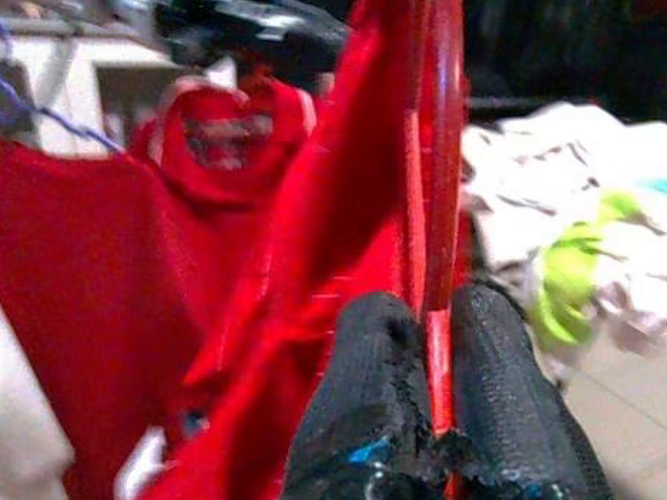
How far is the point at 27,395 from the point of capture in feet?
2.058

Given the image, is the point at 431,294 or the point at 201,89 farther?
the point at 201,89

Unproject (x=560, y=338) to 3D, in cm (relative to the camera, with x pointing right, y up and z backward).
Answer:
(24.5, -9.5, -58.9)

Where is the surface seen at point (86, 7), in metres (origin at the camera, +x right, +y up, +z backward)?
(-0.139, 0.137, -0.335)

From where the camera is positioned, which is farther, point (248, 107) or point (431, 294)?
point (248, 107)

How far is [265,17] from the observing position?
1.039ft

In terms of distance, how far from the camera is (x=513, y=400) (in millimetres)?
63

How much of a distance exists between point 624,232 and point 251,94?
52.3 cm

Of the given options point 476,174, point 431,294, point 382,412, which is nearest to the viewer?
point 382,412

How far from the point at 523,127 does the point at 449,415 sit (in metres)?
0.782

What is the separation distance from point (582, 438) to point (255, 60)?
0.306 meters

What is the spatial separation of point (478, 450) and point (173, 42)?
12.41 inches

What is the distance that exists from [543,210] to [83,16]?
524 mm

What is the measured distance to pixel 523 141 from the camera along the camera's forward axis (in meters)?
0.753

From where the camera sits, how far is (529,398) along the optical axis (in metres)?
0.064

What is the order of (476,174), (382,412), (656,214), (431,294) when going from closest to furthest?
(382,412) < (431,294) < (656,214) < (476,174)

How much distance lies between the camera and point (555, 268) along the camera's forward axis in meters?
0.588

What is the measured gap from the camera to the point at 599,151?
0.713 meters

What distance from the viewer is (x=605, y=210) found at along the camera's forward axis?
1.971ft

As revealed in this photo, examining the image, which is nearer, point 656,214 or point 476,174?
point 656,214

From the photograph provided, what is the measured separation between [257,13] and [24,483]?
572mm

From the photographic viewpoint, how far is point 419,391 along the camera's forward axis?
66 millimetres

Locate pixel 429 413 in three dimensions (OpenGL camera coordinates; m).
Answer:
(0.011, -0.019, -0.065)
